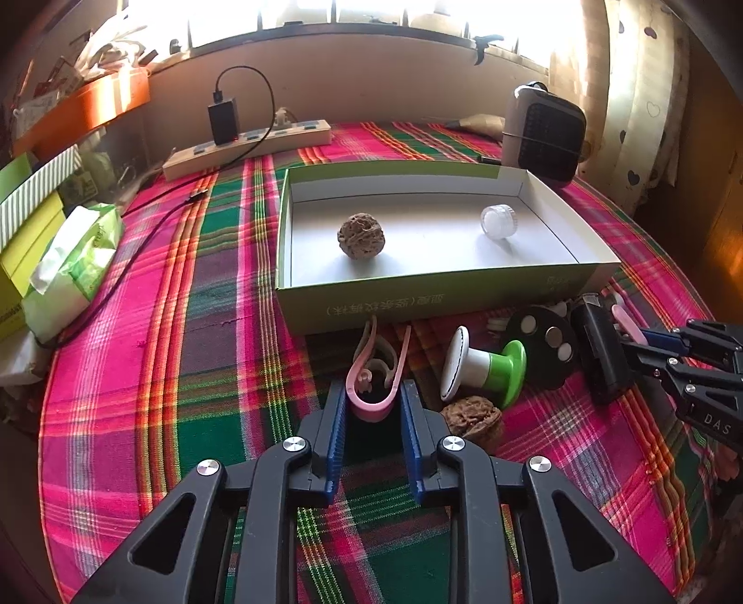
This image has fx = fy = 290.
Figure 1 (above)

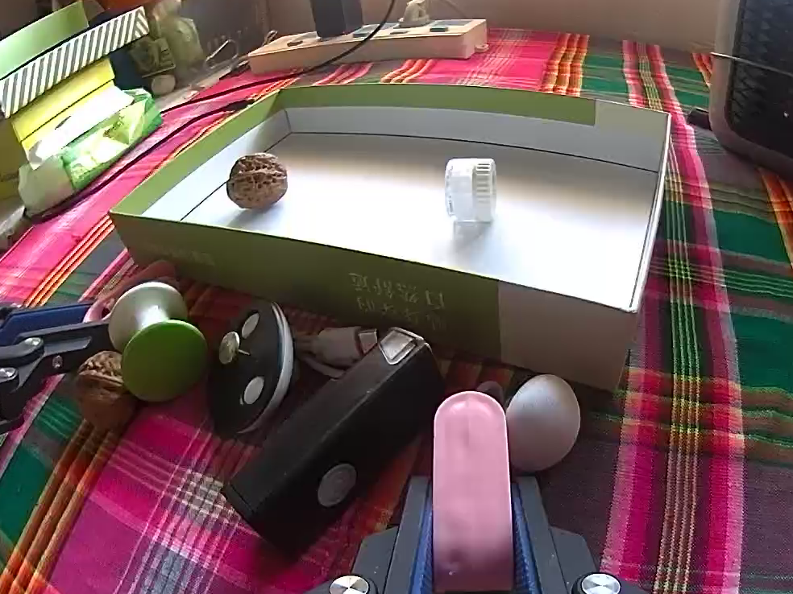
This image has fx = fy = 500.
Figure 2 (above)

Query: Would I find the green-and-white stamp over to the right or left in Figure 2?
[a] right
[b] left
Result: [b] left
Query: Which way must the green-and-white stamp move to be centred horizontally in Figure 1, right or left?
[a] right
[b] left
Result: [b] left
